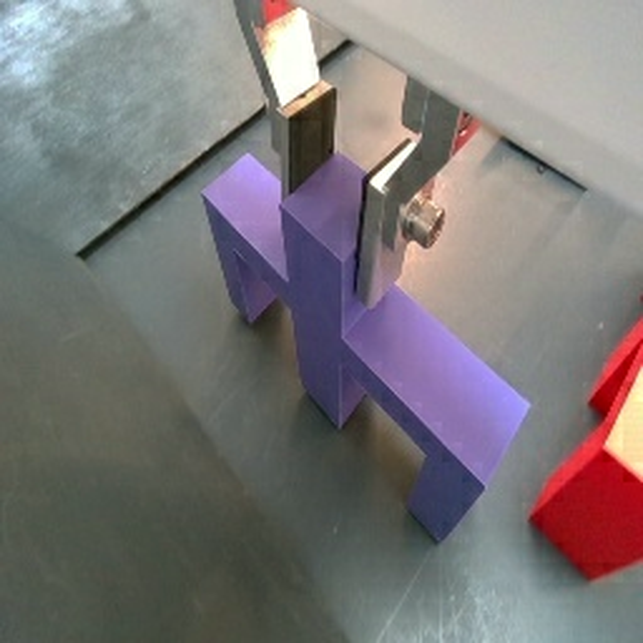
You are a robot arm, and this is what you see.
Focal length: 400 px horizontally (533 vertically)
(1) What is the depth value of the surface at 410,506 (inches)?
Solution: About 7.5in from the camera.
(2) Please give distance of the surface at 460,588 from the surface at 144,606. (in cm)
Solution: Close to 13.2cm.
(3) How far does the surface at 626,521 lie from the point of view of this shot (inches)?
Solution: I'd estimate 5.5in.
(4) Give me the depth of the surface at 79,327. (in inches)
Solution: I'd say 8.3in.
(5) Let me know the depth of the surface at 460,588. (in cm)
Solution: That's 17.5cm.
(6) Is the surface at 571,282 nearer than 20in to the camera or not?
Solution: yes
